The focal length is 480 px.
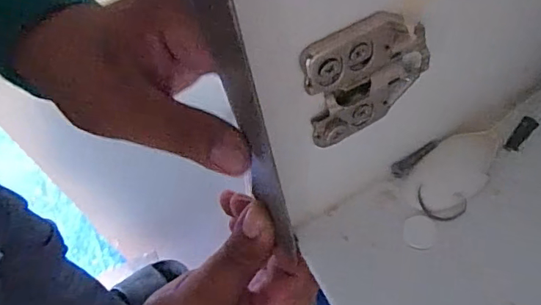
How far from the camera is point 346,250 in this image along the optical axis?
0.223 meters

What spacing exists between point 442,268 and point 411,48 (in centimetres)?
10.3

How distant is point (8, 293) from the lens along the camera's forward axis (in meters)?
0.610

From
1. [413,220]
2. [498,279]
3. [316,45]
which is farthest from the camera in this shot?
[413,220]

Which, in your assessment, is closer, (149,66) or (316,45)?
(316,45)

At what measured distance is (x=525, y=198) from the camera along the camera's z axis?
0.220 meters

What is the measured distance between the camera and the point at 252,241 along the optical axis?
25.8 cm

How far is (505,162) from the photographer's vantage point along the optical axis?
0.753 ft

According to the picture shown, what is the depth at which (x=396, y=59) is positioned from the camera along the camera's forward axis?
0.168 metres

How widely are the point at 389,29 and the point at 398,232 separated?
0.347ft

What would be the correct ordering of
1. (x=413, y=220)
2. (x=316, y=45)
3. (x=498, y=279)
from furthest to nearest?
1. (x=413, y=220)
2. (x=498, y=279)
3. (x=316, y=45)

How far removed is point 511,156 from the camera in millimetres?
231

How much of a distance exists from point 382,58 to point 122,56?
122 millimetres

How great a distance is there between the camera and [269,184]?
9.99 inches

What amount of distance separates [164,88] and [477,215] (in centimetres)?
15.6

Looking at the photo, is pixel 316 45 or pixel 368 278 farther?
pixel 368 278

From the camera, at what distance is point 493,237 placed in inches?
8.42

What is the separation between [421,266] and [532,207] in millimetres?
62

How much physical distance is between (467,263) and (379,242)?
4.0 centimetres

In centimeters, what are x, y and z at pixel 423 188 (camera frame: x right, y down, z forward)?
(7.5, 1.7, 22.7)

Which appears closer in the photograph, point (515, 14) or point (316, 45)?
point (316, 45)

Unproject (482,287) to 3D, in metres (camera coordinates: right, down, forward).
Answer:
(0.093, 0.059, 0.204)

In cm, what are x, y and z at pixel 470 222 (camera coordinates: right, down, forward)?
(9.4, 3.3, 21.9)
